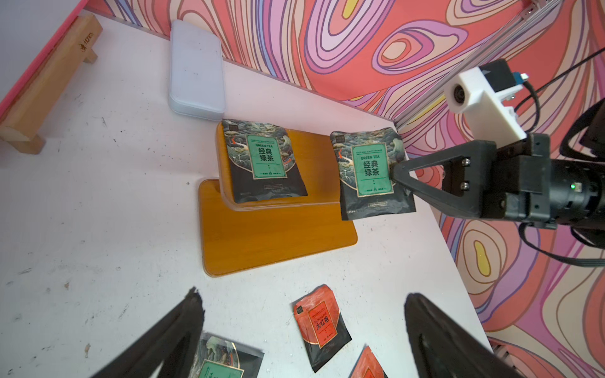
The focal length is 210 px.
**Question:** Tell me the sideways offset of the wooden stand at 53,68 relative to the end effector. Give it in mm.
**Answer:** 279mm to the left.

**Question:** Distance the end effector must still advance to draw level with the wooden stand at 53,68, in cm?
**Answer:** 20cm.

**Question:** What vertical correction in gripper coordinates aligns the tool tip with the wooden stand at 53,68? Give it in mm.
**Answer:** 91mm up.

